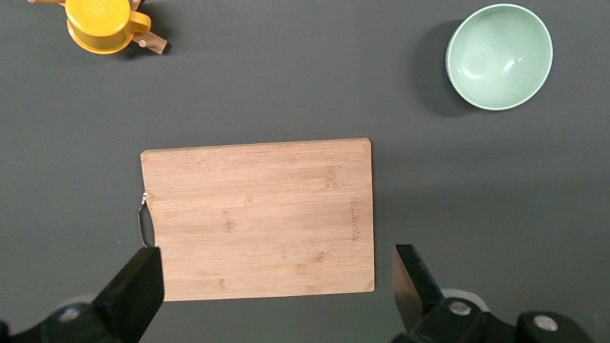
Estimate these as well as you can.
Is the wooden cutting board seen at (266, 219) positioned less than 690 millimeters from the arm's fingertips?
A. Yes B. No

A

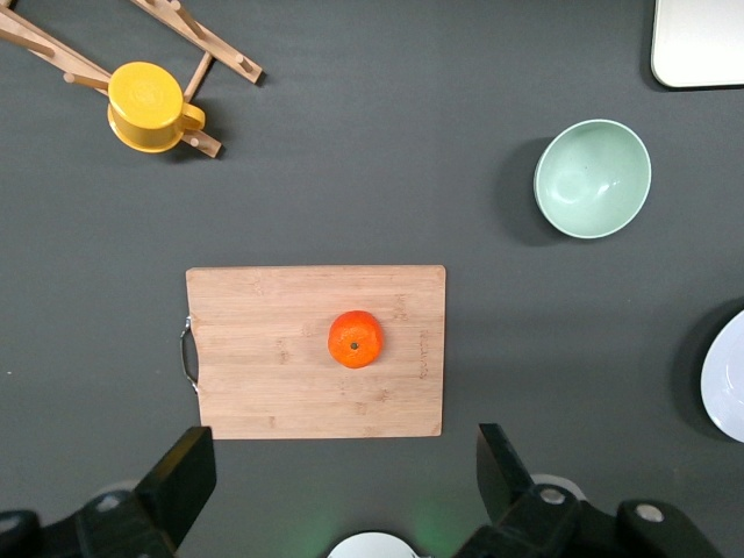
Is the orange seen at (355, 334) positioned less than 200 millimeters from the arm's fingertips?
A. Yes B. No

B

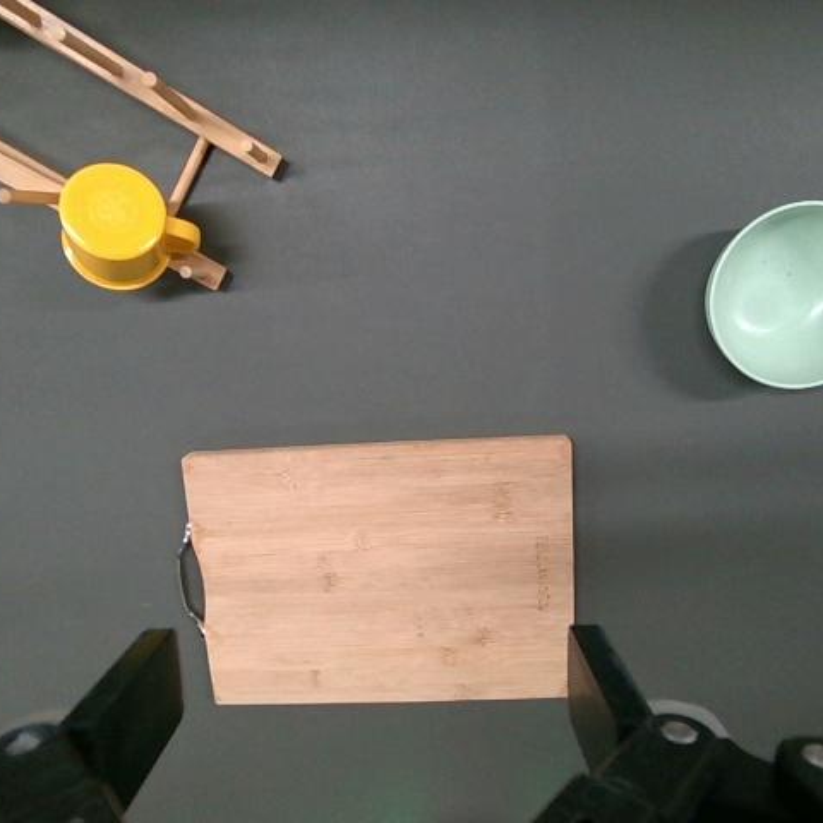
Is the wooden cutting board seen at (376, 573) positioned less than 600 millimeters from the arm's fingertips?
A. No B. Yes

B

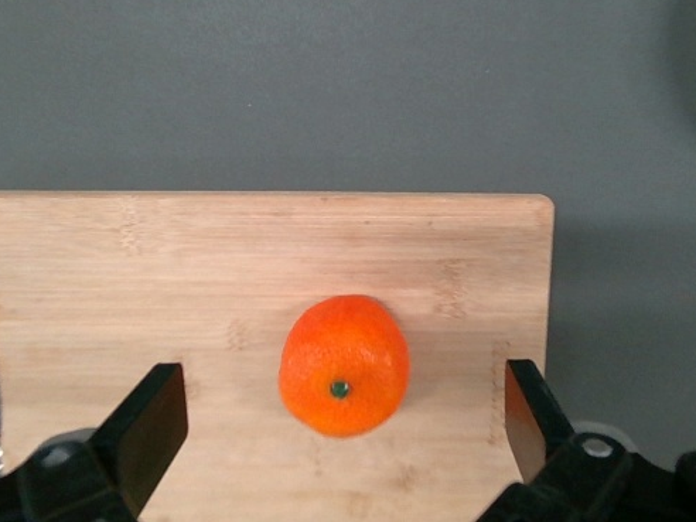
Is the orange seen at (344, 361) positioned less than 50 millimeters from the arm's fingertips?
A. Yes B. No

B

